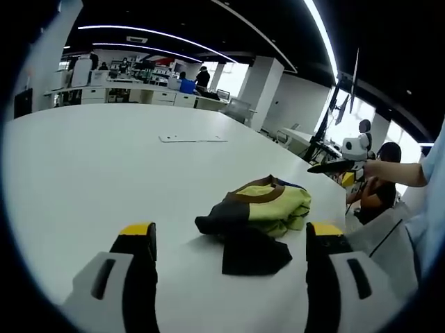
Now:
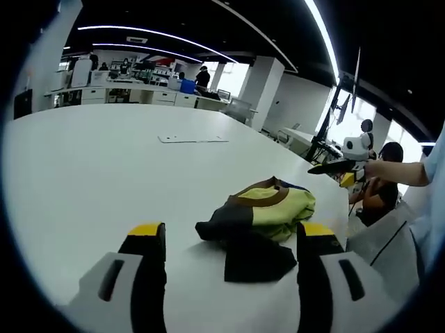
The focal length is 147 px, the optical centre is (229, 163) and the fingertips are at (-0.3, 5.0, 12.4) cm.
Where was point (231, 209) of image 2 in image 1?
[229, 205]
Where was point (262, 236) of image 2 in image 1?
[259, 231]
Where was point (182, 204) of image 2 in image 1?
[182, 201]
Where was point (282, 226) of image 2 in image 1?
[278, 222]
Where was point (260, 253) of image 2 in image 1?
[256, 247]
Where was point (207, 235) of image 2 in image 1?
[206, 229]
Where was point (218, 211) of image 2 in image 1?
[216, 207]
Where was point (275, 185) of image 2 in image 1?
[272, 183]
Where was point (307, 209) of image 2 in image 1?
[303, 207]
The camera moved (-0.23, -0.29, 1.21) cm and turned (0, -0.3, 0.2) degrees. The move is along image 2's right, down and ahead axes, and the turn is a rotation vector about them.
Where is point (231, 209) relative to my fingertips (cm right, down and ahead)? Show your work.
Match in image 1: (229, 205)
Lens distortion: small
Without the rotation = (229, 205) rotated by (0, 0.3, -0.2) degrees = (230, 205)
Shift in y = 205 - 209 = -4 px, too small to triangulate
Depth by eye: about 21.2 cm
Right of the camera: about 0.3 cm
Down from the camera: about 6.9 cm
From the fingertips = (right, down, depth) - fingertips = (0.3, 6.9, 21.2) - (-0.3, 5.0, 12.4) = (0.6, 1.9, 8.8) cm
Would closing now pinch that exact spot? no
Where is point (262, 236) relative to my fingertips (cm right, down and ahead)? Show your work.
Match in image 1: (259, 231)
Lens distortion: too large to triangulate
Depth by eye: about 17.9 cm
Right of the camera: about 4.5 cm
Down from the camera: about 10.0 cm
From the fingertips = (right, down, depth) - fingertips = (4.5, 10.0, 17.9) - (-0.3, 5.0, 12.4) = (4.8, 5.0, 5.5) cm
Would closing now pinch that exact spot? no
